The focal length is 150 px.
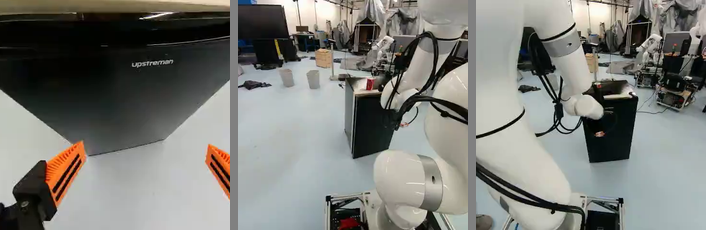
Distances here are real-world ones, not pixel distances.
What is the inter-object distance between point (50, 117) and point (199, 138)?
2.946 feet

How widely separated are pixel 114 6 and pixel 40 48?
4.51 inches

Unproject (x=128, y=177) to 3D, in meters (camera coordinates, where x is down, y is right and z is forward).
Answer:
(0.349, 0.075, 0.862)

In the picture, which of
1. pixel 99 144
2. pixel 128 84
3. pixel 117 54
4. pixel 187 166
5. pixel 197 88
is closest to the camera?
pixel 117 54

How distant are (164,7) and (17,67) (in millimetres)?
226

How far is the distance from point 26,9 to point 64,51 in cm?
7.3

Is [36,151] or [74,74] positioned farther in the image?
[36,151]

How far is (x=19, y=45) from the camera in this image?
216 millimetres

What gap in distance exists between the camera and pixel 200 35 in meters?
0.22

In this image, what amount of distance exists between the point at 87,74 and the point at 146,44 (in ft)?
0.36

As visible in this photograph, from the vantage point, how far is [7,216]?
0.12 m

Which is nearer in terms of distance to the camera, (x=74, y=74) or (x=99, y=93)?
(x=74, y=74)

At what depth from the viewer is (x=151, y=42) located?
22.4 centimetres

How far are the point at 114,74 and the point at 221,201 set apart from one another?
3.228 ft

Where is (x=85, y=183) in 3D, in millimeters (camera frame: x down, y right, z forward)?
(364, -149, 866)

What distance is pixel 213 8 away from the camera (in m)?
0.21

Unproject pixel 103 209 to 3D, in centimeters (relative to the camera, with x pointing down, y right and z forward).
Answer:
(48.3, -5.6, 81.1)

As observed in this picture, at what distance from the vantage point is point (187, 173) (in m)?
0.86

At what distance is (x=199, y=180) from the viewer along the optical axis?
83.6cm

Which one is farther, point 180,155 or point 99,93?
point 180,155

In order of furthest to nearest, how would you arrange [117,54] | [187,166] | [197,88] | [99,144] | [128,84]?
[187,166], [99,144], [197,88], [128,84], [117,54]

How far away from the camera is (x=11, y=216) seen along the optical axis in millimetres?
123

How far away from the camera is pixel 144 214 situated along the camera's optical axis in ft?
2.59
